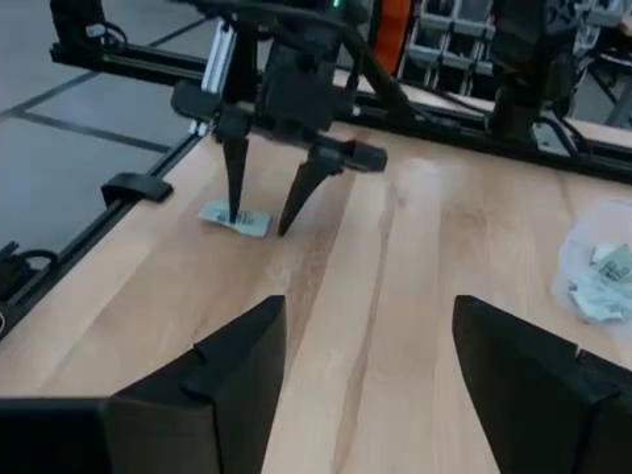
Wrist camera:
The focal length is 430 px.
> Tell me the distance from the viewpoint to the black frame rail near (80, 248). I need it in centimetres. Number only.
34.4
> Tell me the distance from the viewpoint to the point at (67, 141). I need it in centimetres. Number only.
199.6
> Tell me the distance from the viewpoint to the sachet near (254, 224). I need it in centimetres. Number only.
38.5
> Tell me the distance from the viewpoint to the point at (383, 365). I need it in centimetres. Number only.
28.9
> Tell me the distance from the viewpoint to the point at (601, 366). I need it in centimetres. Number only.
6.6
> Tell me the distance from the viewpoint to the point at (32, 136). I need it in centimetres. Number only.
199.3
